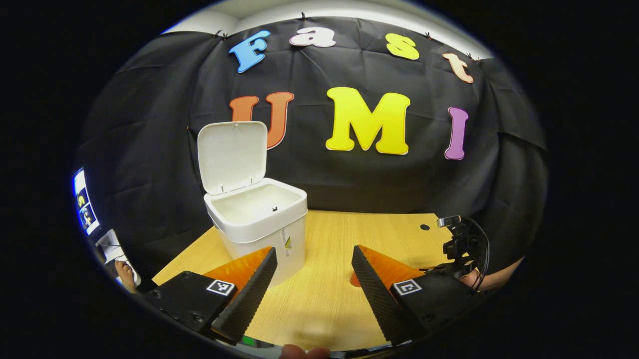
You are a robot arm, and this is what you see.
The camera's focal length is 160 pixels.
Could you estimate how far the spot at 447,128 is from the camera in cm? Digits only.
50.8
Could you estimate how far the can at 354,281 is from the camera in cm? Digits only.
36.1
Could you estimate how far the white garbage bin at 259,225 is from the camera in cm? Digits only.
24.8
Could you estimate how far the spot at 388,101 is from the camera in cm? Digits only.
52.5
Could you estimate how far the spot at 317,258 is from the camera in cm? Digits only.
48.1
